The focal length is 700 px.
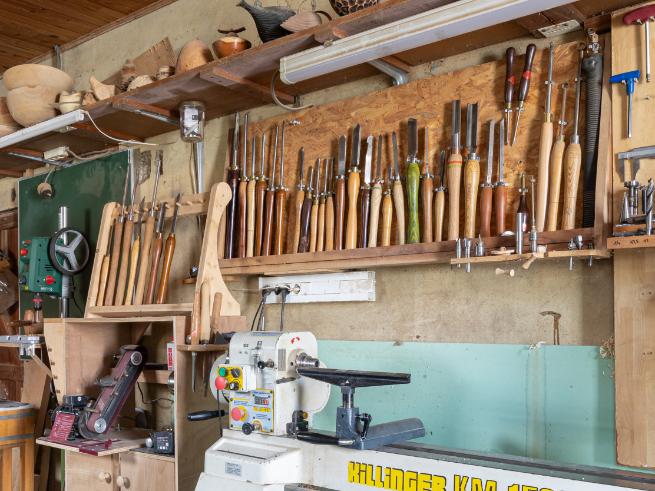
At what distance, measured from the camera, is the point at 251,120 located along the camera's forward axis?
299cm

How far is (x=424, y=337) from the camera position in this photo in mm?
2401

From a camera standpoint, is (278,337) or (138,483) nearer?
(278,337)

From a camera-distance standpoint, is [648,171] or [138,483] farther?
[138,483]

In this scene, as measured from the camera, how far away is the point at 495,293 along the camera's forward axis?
7.40 ft

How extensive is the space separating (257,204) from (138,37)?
136cm

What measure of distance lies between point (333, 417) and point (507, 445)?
29.7 inches

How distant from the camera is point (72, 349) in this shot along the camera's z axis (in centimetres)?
308

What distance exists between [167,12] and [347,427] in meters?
2.43

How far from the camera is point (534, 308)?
2.16 meters

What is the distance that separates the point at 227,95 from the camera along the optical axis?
2.86 meters

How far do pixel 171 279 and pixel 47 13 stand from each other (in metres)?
1.53

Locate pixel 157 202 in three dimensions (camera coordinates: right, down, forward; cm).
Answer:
(-78, -19, 321)

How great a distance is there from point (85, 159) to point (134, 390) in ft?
4.14

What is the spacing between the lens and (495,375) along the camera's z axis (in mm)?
2215

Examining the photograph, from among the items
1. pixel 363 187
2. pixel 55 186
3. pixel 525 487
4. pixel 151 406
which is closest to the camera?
pixel 525 487

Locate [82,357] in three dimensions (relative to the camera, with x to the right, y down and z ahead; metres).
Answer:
(-1.11, 0.51, 3.12)

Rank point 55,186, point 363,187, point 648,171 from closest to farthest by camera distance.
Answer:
point 648,171 → point 363,187 → point 55,186

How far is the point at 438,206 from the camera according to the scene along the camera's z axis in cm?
227

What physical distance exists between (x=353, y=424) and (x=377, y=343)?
71 cm

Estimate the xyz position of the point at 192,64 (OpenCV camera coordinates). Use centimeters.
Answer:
(-51, -67, 267)

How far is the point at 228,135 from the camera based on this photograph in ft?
10.1

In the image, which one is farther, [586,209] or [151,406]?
[151,406]
